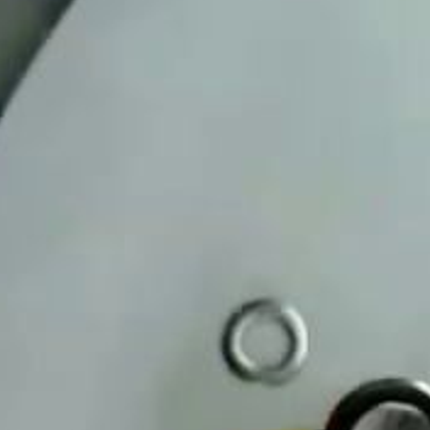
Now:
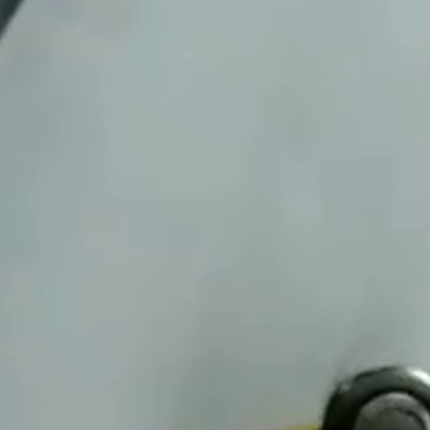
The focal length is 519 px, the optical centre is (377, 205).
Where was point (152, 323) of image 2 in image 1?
[197, 330]
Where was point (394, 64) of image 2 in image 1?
[429, 99]
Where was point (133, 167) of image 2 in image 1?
[180, 181]
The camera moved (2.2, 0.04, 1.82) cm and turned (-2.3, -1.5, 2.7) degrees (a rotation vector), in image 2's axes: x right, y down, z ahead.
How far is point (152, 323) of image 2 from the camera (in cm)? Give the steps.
Same point in image 1: (197, 330)
Lens distortion: too large to triangulate
Depth ≈ 18.8 cm
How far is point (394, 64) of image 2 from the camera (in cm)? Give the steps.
Same point in image 1: (429, 99)
Lens distortion: small
With the camera's turn undone = (429, 99) rotated by (2.3, 1.5, -2.7) degrees = (438, 74)
Shift in x = 438 − 394 = 44 px
Pixels from centre = 438 − 377 = 61 px
Depth = (focal length × move right − pixels from centre × move ahead) / shift = (519 × 2.2 − 61 × 1.82) / 44 = (1141.8 − 111.02) / 44 = 1030.78 / 44 = 23.4 cm
